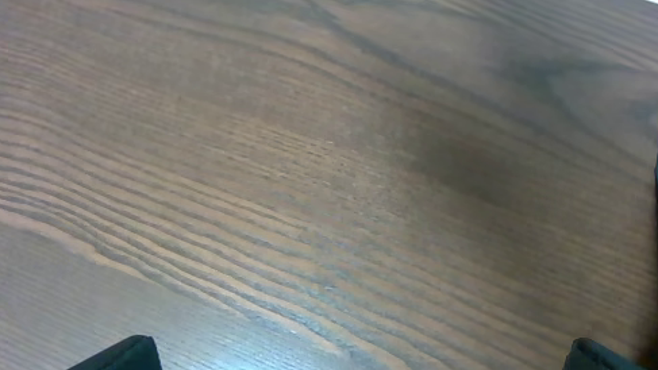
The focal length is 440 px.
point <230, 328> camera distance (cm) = 31.3
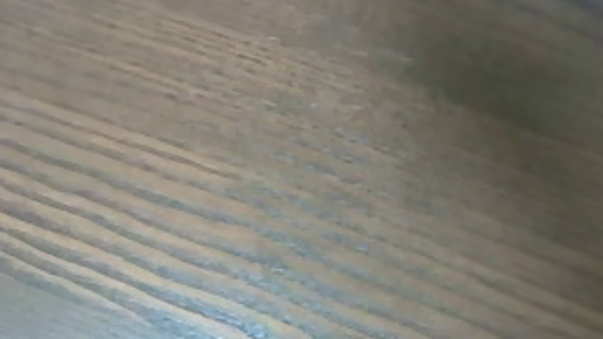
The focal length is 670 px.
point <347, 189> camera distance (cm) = 31.5
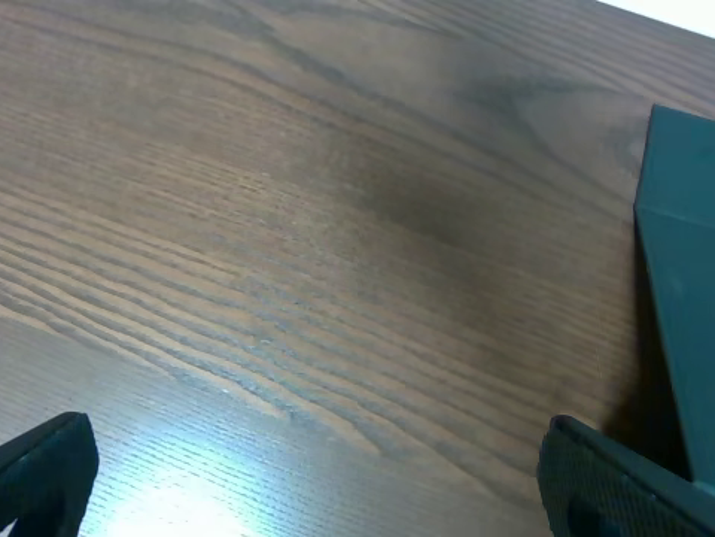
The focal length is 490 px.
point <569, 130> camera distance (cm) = 35.1
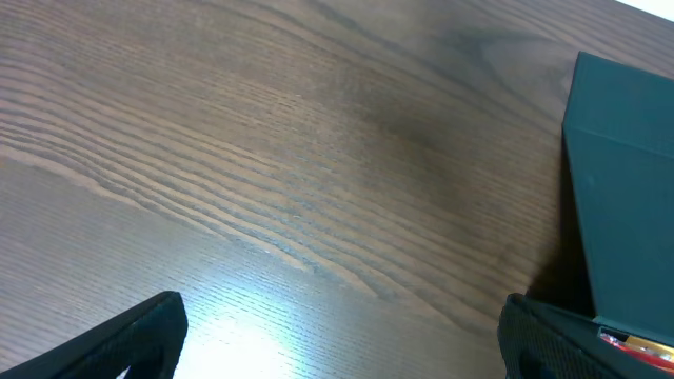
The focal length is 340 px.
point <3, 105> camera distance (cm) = 30.2
